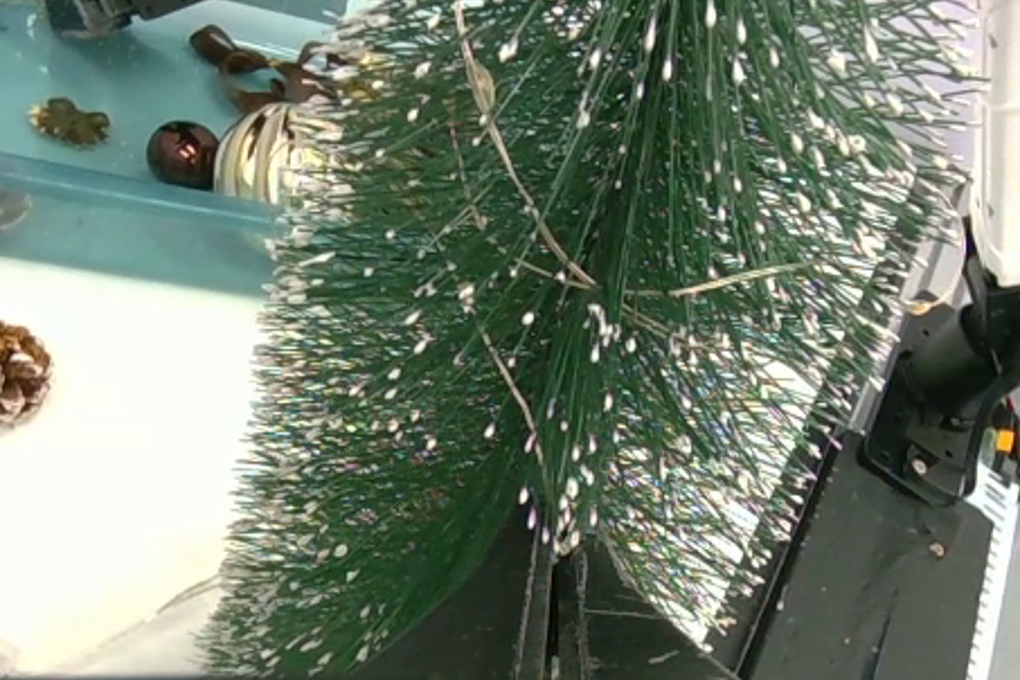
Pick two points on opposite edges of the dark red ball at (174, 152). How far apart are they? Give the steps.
Real size ~ 3.3 cm
Opposite edges: (147, 149), (214, 158)
Size in the image = sqrt((214 - 147)**2 + (158 - 149)**2) = 68 px
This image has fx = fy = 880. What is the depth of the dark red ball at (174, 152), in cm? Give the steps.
Distance = focal length * real size / size in the image = 880 * 3.3 / 68 = 42.7 cm
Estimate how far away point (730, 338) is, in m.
0.136
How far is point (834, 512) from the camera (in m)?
0.516
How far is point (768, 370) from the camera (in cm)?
14.1
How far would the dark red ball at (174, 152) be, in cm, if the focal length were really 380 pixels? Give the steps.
Distance = focal length * real size / size in the image = 380 * 3.3 / 68 = 18.4 cm
